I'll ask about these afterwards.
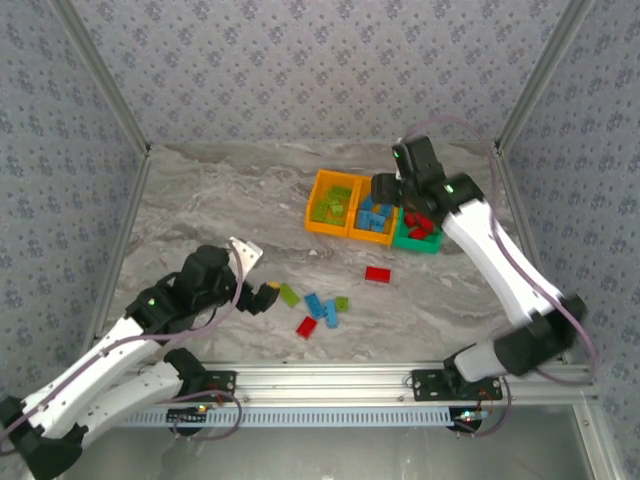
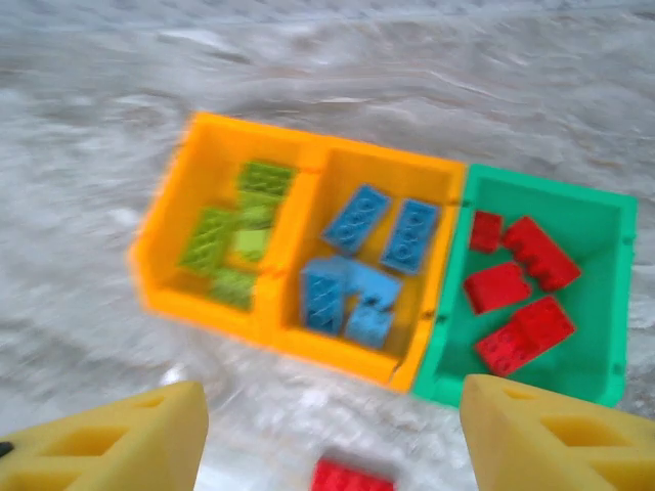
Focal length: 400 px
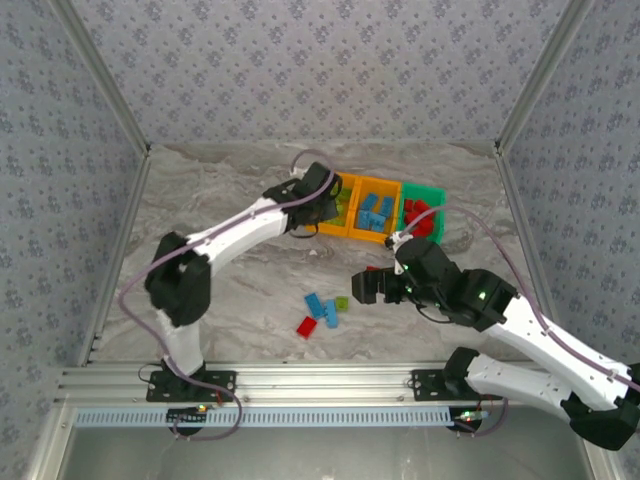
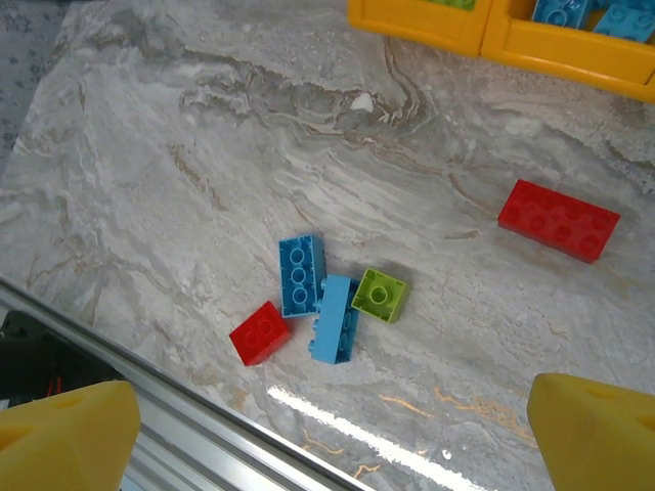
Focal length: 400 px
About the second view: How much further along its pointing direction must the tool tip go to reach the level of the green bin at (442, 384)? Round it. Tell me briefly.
Close to 15 cm.
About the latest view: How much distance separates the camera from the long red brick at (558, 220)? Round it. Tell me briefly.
Maybe 26 cm.
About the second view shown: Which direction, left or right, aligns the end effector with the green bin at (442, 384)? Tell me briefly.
Pretty sure it's right.
